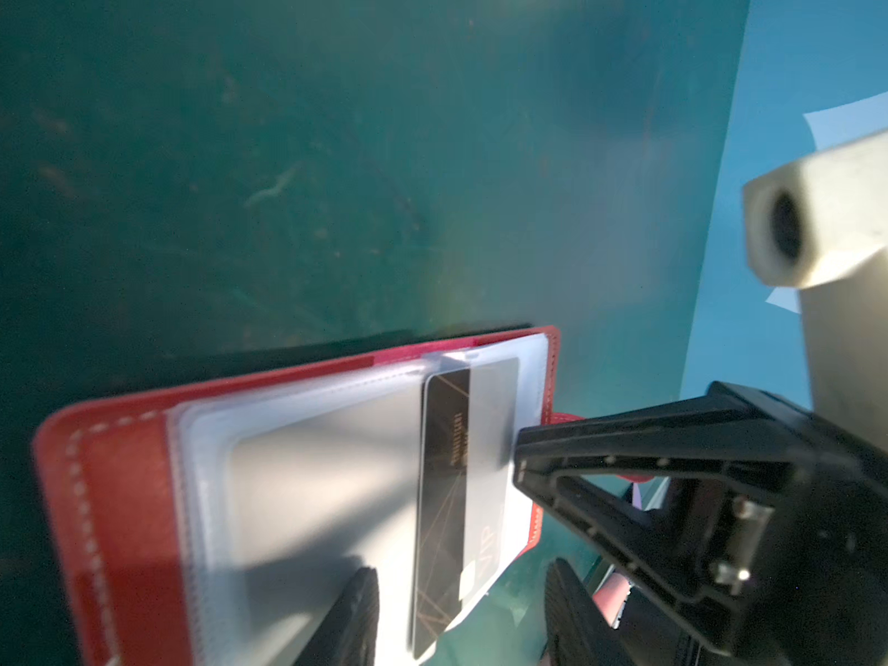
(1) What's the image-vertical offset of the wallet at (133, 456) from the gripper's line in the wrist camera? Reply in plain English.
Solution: Approximately 1.8 inches up.
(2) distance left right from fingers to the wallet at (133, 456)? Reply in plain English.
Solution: 2.1 inches to the left.
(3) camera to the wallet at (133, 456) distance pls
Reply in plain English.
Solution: 2.4 inches.
